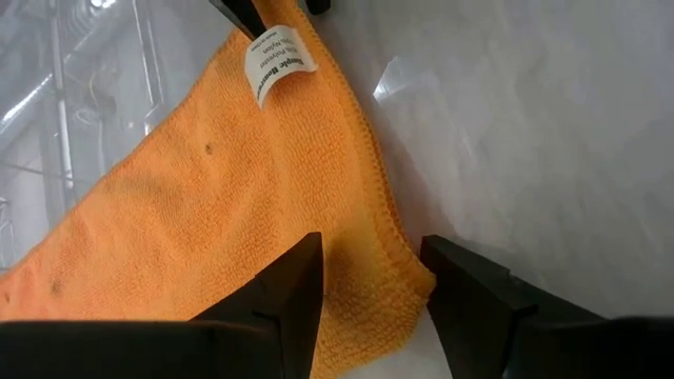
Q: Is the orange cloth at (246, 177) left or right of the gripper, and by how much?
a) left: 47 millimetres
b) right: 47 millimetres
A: a
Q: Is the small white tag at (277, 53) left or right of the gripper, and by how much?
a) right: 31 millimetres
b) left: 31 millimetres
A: b
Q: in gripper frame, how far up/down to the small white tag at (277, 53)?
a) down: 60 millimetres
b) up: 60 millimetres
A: b
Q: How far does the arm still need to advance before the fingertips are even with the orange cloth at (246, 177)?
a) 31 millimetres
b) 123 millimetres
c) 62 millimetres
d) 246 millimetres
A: a
